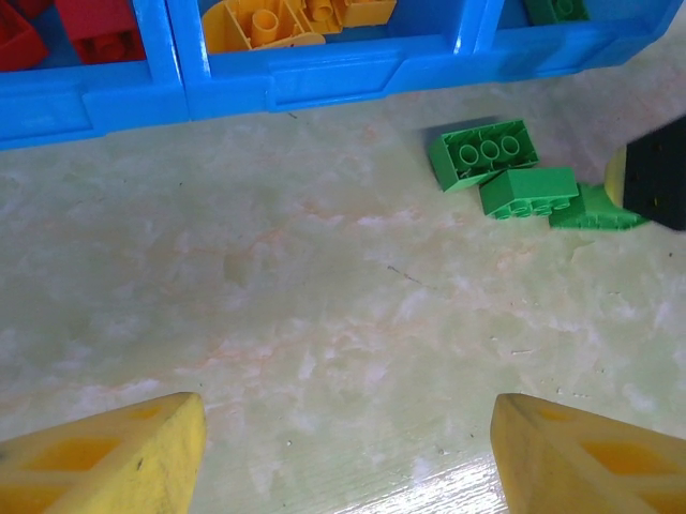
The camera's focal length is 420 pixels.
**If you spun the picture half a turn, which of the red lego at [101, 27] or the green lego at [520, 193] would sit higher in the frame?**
the green lego

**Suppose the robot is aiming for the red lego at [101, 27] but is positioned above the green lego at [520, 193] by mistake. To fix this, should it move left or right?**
left

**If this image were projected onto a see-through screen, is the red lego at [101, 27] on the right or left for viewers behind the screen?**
right

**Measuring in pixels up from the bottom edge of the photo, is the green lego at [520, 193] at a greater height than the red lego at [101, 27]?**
no

